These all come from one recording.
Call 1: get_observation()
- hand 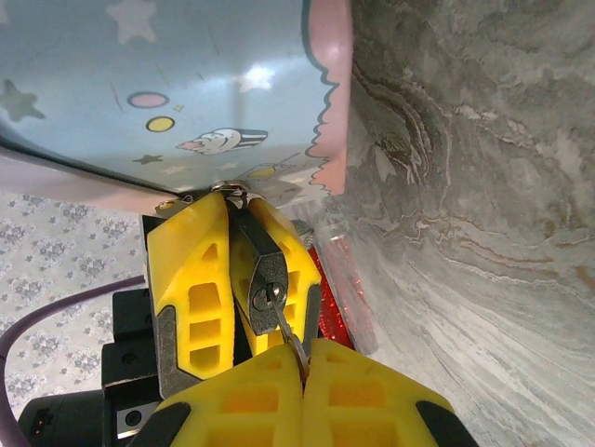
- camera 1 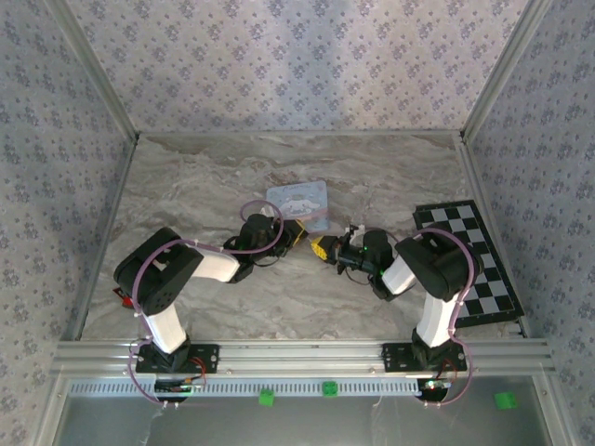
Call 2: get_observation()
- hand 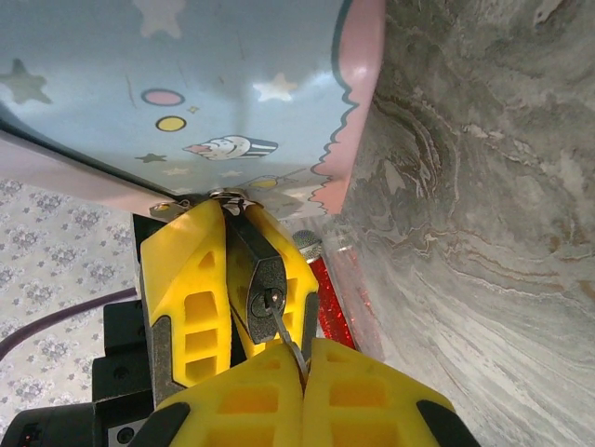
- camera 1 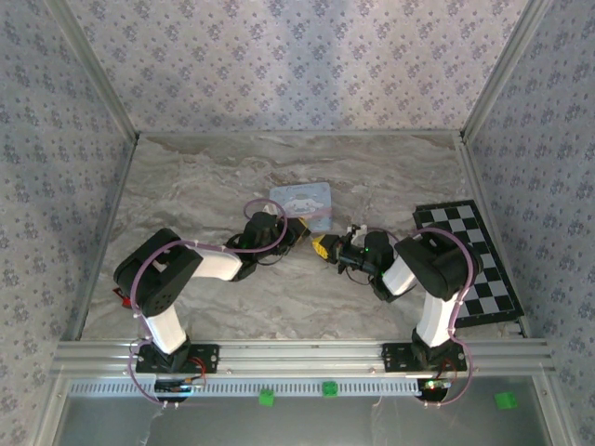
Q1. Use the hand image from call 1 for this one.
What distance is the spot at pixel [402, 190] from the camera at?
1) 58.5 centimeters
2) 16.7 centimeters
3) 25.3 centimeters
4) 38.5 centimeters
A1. 2)

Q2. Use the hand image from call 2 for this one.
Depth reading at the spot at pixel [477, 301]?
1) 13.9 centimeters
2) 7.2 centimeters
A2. 1)

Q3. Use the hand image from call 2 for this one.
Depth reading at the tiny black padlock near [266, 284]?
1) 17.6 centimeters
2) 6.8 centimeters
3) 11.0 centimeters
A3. 3)

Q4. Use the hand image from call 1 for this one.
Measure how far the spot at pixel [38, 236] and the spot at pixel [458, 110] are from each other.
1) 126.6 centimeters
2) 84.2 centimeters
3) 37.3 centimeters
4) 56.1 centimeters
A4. 2)

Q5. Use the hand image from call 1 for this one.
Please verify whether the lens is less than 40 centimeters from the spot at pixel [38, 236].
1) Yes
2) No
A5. 2)

